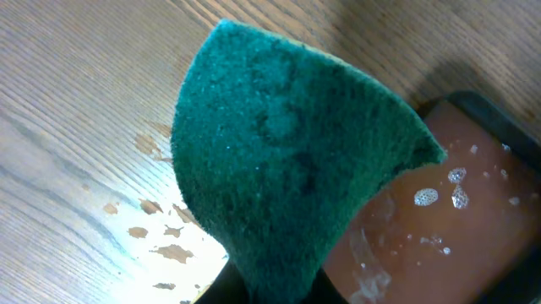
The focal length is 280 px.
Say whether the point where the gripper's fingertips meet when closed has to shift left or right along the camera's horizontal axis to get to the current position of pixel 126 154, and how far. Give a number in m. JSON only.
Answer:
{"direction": "left", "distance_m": 0.149}

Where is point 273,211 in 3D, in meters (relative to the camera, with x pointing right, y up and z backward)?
(0.000, -0.014, -0.065)

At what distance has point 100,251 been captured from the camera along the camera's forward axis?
30.0 cm

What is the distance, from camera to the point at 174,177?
281 millimetres

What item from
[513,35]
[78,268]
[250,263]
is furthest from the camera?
[78,268]

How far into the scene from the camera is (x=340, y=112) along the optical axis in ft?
0.212

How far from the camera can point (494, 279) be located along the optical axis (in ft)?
0.916

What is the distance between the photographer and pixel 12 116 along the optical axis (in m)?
0.276

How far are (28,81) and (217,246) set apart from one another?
0.826ft

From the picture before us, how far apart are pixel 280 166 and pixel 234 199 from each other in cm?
1.4

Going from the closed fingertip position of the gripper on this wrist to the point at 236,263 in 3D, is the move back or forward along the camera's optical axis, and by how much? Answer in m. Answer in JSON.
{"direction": "back", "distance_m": 0.026}

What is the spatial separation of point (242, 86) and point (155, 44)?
23.5 cm

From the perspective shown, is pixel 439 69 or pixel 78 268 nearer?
pixel 439 69

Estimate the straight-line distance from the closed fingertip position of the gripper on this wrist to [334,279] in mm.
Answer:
227

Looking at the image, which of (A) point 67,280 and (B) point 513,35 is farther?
(A) point 67,280

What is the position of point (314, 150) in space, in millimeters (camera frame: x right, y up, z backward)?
(10, 0, -64)

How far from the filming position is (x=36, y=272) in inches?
12.12

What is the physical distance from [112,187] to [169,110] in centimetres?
10.4

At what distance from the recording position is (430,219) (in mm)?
273

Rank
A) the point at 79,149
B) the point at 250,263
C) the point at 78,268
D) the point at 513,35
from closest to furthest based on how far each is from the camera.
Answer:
1. the point at 250,263
2. the point at 513,35
3. the point at 79,149
4. the point at 78,268

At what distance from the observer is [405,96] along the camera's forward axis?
0.258 metres

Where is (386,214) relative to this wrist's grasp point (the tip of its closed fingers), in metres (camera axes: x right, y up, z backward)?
(0.115, -0.028, -0.180)

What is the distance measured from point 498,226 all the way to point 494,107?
0.118m

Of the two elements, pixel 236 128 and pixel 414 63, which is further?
pixel 414 63

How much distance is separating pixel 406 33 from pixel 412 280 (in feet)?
0.810

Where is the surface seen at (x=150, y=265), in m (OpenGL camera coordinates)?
(-0.134, -0.125, -0.301)

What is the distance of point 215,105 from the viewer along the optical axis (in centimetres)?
6.9
